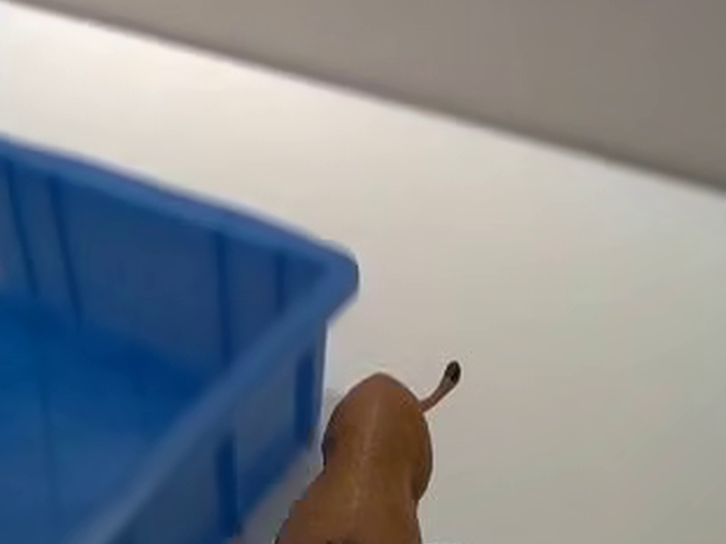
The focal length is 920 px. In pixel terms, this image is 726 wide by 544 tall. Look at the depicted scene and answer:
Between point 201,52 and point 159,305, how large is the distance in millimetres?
297

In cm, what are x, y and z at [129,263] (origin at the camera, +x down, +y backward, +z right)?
(-0.3, -34.0, -8.8)

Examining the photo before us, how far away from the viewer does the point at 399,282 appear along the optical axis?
1.358 ft

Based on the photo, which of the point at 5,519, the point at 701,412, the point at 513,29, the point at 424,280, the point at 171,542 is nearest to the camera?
the point at 171,542

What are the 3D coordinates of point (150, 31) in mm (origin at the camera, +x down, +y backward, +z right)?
(-159, -614, -142)

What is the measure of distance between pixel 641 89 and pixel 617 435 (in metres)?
0.22

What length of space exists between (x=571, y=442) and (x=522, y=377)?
3.7 cm

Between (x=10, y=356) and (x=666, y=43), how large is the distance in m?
0.35

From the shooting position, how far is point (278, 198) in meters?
0.47

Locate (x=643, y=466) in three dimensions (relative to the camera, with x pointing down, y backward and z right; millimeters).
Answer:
(71, -334, 101)

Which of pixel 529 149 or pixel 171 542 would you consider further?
pixel 529 149

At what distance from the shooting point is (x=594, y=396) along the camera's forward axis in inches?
14.27

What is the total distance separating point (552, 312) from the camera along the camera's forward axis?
403mm

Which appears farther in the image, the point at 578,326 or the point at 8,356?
the point at 578,326

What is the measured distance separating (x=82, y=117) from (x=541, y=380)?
12.08 inches

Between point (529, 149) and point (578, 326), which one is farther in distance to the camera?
point (529, 149)

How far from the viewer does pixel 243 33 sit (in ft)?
1.92

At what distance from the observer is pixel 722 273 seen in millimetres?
434

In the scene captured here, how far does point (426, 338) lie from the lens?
1.262ft

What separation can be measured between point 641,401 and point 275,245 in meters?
0.16

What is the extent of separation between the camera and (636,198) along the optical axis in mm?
479

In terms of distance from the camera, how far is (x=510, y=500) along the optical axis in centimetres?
31.6

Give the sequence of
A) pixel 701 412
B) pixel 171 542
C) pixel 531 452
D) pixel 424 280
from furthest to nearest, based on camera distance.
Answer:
pixel 424 280, pixel 701 412, pixel 531 452, pixel 171 542
